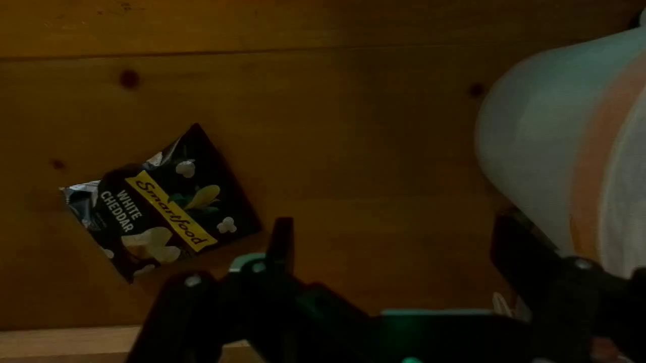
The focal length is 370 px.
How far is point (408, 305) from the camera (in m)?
0.439
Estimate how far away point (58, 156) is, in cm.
38.3
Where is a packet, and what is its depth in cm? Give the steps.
Position in the image: (164, 209)
Edges: (95, 240), (232, 174)
Size in the image = sqrt((232 - 95)**2 + (240 - 174)**2) = 152 px
True size ~ 14.5 cm
Depth = focal length * true size / size in the image = 370 * 14.5 / 152 = 35.3 cm
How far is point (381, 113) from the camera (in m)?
0.373
